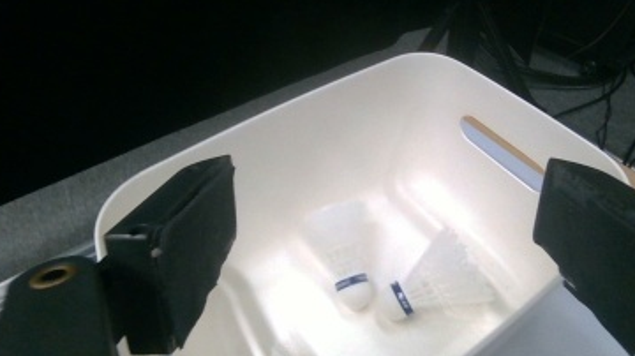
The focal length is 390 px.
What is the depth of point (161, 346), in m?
0.064
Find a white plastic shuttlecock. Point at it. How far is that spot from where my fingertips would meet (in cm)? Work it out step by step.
Where the fingertips would meet: at (376, 180), depth ≈ 11.2 cm
White plastic shuttlecock: at (445, 284), depth ≈ 31.9 cm
Ahead = object depth - fingertip depth = 31.9 - 11.2 = 20.7 cm
Right of the fingertips ≈ 7.3 cm
Down from the fingertips ≈ 9.9 cm
Total distance = √(ahead² + right² + down²) = √(20.7² + 7.3² + 9.9²) = 24.1 cm
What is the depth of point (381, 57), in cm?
154.0
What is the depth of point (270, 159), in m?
0.284
